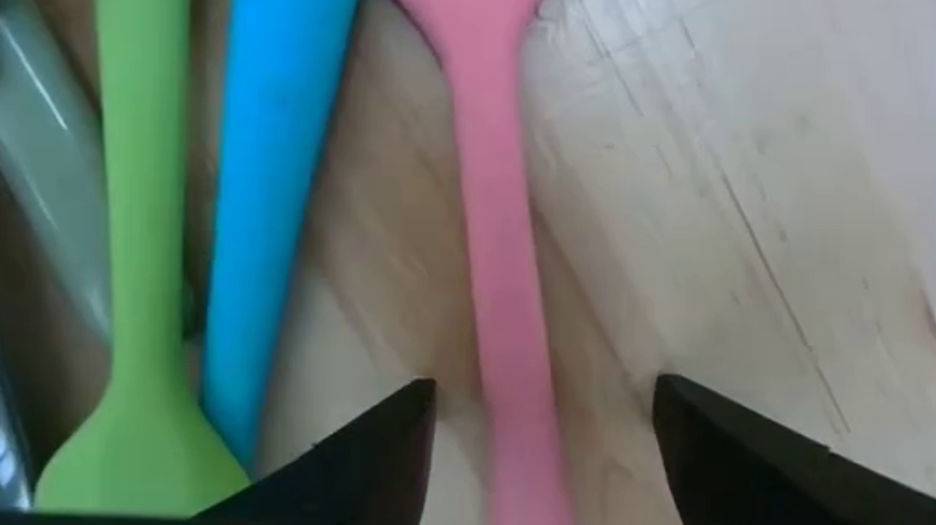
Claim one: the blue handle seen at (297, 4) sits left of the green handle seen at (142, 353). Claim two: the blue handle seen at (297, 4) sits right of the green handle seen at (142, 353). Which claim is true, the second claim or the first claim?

The second claim

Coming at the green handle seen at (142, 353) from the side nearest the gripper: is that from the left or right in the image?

Right

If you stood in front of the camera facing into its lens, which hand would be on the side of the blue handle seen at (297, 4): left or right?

Right

